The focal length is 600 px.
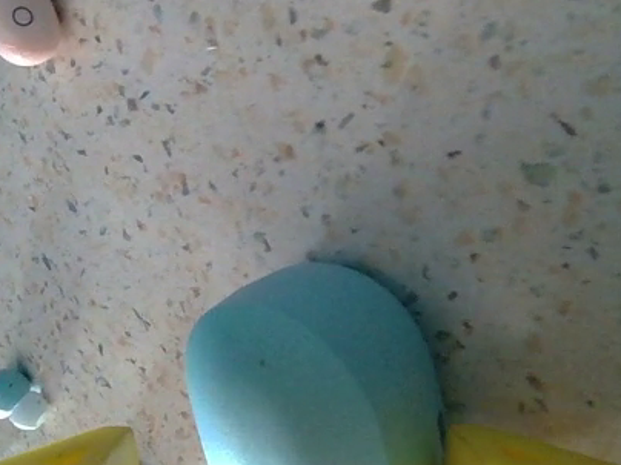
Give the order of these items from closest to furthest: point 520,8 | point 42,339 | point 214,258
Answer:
point 520,8
point 214,258
point 42,339

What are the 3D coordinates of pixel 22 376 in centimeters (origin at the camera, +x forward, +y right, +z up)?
(19.8, -9.8, -4.9)

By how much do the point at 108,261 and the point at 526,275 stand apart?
0.337ft

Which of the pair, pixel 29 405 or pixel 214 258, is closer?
pixel 214 258

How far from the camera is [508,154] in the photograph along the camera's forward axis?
0.277 feet

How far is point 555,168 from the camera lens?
3.20 inches

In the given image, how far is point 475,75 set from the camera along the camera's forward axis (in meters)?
0.083

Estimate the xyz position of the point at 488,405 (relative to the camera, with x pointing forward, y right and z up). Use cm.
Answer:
(9.9, 2.9, -2.8)

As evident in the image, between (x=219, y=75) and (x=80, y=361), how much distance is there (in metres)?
0.108

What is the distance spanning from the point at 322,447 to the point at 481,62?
0.191 feet

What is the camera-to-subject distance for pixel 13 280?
0.607ft

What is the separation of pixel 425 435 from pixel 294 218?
0.141 ft

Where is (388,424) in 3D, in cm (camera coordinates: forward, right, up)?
(8.7, 1.1, -2.8)

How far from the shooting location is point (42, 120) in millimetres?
148

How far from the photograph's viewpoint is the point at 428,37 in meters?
0.085

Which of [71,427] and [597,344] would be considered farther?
[71,427]

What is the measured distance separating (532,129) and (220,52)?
0.056 metres

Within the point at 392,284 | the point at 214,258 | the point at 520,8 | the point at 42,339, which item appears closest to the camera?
the point at 520,8

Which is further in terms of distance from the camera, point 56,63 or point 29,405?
point 29,405

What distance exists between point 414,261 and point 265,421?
0.034 m

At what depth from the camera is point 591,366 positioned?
87 millimetres

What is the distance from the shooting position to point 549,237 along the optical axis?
0.085 metres

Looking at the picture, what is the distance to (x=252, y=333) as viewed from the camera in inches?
3.48
